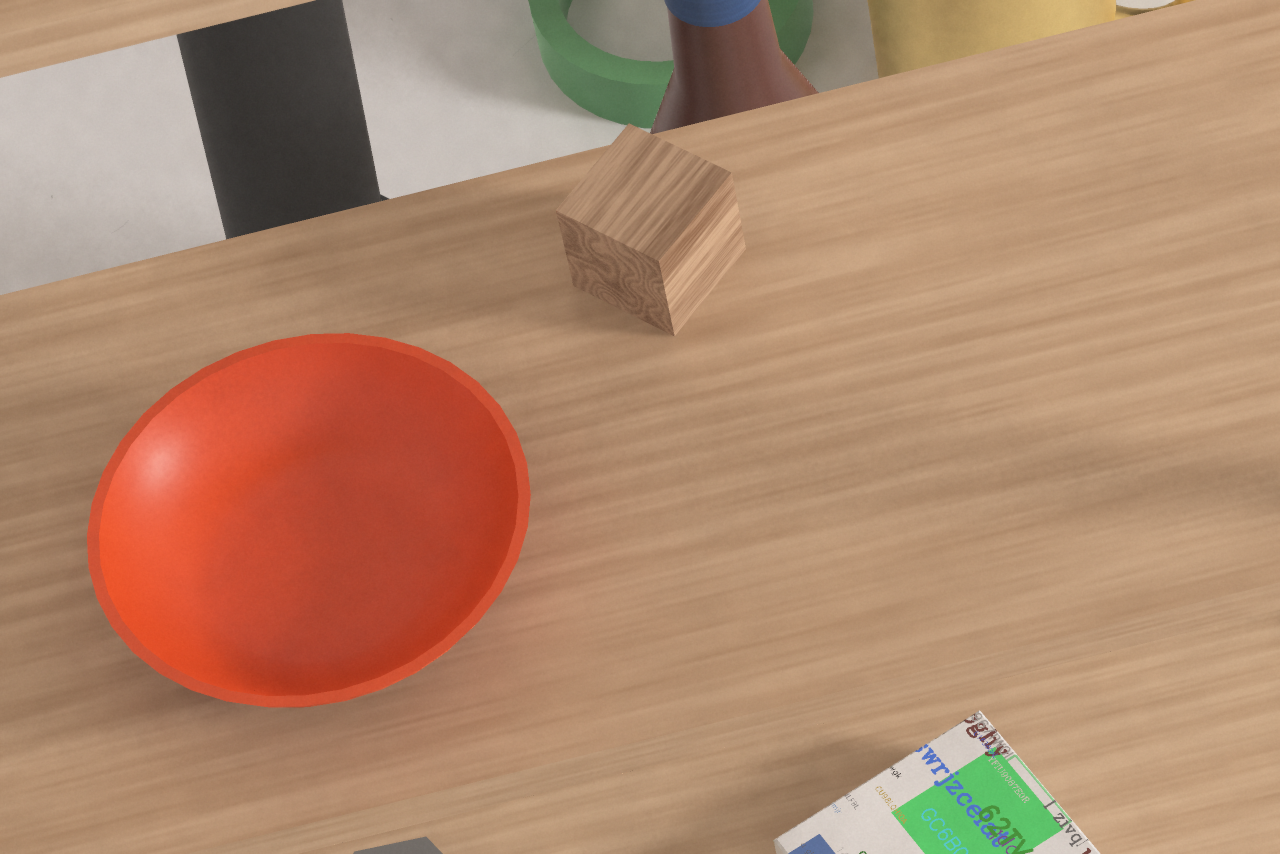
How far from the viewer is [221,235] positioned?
5.536 ft

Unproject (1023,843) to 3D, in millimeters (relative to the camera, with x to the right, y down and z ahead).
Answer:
(113, 122, 1466)

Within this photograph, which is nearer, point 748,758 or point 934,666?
point 934,666

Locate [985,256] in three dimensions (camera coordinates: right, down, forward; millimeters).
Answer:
(87, -43, 1255)

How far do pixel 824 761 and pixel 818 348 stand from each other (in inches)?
11.96

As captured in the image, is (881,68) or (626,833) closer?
(626,833)

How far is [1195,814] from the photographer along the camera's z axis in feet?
4.91

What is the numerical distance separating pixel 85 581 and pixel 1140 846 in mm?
396

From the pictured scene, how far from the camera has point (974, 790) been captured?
1.48 m

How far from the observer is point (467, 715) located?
1196mm

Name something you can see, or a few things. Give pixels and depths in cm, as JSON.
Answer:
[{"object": "cube", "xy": [651, 229], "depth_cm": 123.3}]

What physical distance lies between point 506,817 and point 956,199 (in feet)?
1.11

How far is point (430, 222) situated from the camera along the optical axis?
4.213ft

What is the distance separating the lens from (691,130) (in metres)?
1.29

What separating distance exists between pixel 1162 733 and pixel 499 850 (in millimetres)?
205

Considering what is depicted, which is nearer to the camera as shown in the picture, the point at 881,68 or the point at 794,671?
the point at 794,671

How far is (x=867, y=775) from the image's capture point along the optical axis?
1.52 meters

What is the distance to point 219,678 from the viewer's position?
1.20 m
